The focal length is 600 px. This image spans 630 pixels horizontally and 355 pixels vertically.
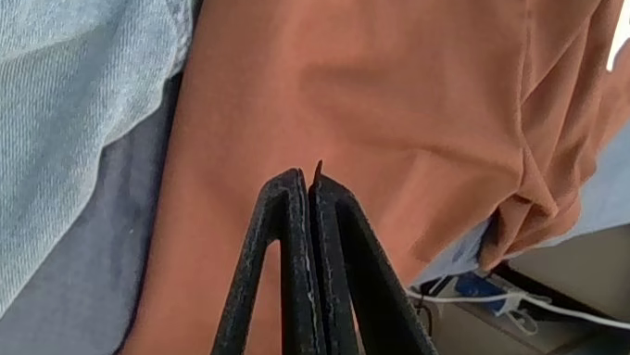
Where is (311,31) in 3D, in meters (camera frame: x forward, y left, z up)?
(0.273, 0.002, 0.065)

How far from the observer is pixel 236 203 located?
282 mm

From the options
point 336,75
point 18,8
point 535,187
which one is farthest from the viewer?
point 535,187

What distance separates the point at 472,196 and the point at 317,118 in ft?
0.48

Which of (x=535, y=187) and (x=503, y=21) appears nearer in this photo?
(x=503, y=21)

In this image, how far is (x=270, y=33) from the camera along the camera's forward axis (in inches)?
9.75

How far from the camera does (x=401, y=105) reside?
12.93 inches

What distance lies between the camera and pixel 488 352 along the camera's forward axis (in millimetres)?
1512

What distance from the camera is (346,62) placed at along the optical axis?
0.30 m

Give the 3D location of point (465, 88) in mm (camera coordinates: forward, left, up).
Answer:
(351, -83, 49)

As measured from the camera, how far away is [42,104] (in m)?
0.22

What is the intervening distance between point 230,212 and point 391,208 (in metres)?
0.11

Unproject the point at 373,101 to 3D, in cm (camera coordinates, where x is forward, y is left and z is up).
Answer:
(31.7, -2.9, 3.9)

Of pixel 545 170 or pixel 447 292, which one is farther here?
pixel 447 292

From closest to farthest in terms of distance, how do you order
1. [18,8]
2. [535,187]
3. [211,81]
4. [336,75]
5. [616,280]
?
[18,8] < [211,81] < [336,75] < [535,187] < [616,280]

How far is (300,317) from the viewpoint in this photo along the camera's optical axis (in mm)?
90

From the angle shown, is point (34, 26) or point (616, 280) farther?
point (616, 280)

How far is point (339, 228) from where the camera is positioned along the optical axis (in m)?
0.11

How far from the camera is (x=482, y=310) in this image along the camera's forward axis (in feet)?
5.13

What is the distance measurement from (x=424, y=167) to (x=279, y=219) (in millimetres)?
252

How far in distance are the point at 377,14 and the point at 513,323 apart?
1.40 meters

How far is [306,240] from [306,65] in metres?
0.18

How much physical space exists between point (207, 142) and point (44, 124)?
0.07 m
